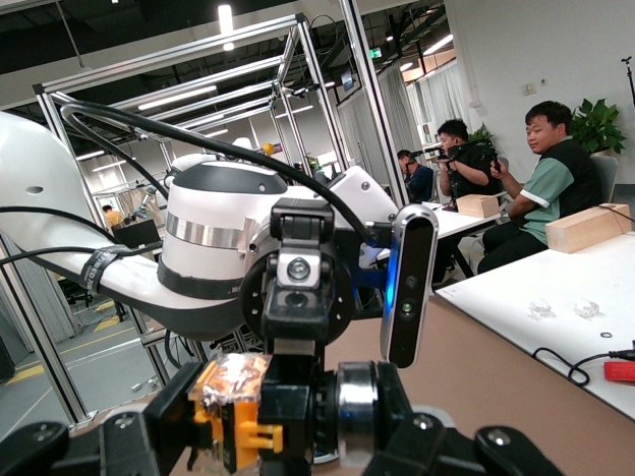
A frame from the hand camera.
Along the camera's optical axis, how much farther is point [562, 127] than point [478, 456] in cm?
Answer:
198.6 cm
Between point [135, 274] and point [265, 32], what's closest to the camera?
Answer:
point [135, 274]
Which object, point [365, 40] or point [119, 277], has more distance to the camera?
Answer:
point [365, 40]
the depth at point [147, 59] in cm?
Answer:
177.6 cm
